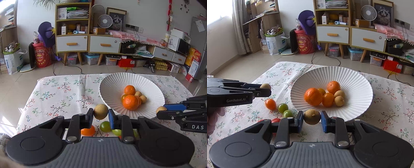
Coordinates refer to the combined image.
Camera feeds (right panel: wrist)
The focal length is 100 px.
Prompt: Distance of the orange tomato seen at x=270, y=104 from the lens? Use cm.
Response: 26.9

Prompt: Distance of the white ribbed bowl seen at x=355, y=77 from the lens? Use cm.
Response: 29.1

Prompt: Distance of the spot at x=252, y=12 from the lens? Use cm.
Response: 166.0

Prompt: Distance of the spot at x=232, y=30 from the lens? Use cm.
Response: 155.0

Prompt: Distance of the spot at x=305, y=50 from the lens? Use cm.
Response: 137.9

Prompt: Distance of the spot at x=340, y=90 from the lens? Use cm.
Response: 26.0

